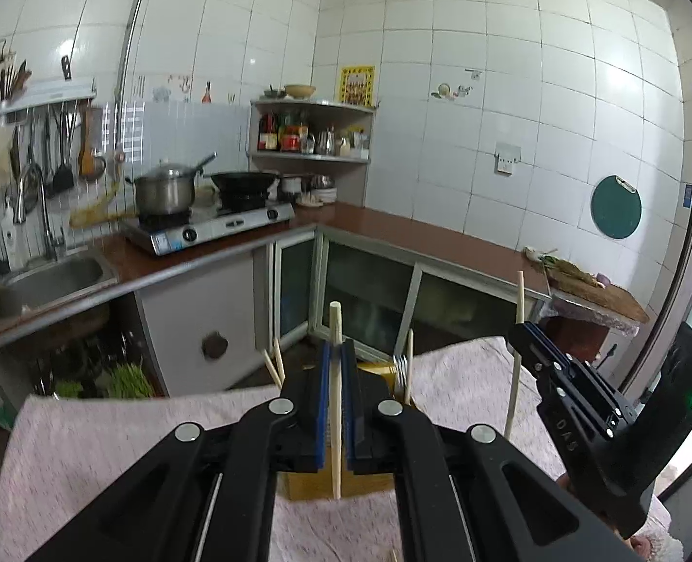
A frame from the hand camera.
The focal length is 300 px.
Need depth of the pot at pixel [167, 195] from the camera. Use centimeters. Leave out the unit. 89.6
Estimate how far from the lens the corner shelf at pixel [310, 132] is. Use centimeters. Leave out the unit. 170.9
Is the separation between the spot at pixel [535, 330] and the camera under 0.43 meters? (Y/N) Y
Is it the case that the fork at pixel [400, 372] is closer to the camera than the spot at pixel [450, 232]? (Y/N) Y
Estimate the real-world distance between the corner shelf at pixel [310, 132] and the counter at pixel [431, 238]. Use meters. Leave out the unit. 1.008
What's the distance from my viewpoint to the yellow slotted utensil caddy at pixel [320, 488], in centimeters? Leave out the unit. 29.0
